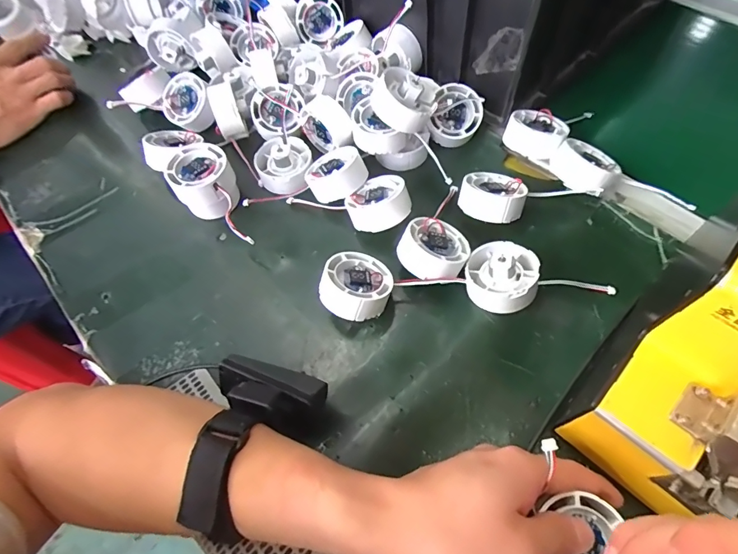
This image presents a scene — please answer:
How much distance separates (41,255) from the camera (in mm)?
378

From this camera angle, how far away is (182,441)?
0.739 ft

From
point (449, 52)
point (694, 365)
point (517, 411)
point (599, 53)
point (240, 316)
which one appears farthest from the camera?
point (599, 53)

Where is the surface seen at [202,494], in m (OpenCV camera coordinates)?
(-0.084, 0.110, 0.215)

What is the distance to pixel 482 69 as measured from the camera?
0.401 m

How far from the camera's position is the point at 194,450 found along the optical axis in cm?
22.3

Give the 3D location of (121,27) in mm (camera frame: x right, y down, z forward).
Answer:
(-319, -322, 543)

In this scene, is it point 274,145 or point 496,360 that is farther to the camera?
point 274,145

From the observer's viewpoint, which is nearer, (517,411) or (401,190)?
(517,411)

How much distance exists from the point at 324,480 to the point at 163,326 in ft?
0.677

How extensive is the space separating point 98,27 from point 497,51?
56.7 centimetres

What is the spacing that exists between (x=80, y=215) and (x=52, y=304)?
387mm

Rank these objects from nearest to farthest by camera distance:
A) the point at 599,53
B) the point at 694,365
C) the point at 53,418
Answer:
the point at 694,365 → the point at 53,418 → the point at 599,53

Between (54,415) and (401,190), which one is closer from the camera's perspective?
(54,415)

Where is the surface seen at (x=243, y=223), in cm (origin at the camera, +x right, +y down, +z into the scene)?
(-11.7, -5.0, 39.2)

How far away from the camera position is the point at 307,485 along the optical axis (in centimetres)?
20.9

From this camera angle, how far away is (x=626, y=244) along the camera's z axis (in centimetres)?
35.2

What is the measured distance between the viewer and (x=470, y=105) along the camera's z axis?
0.403 m

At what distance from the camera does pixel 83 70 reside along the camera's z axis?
0.520 m

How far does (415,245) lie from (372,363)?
0.096 meters

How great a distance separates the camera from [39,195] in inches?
16.45

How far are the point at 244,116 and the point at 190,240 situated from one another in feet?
0.461

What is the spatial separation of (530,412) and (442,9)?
36.8cm
